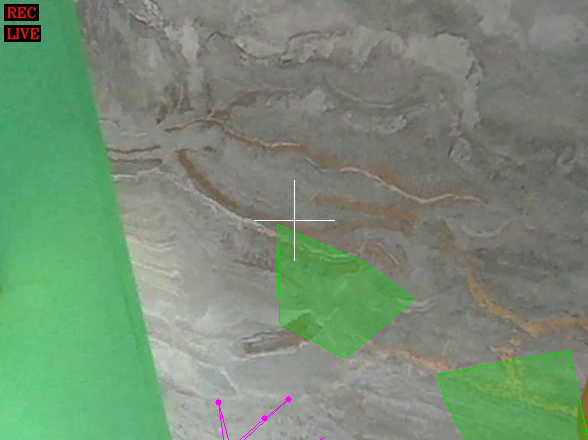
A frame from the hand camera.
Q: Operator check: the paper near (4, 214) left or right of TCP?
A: Left
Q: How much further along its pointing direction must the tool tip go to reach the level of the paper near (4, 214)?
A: 4.0 inches
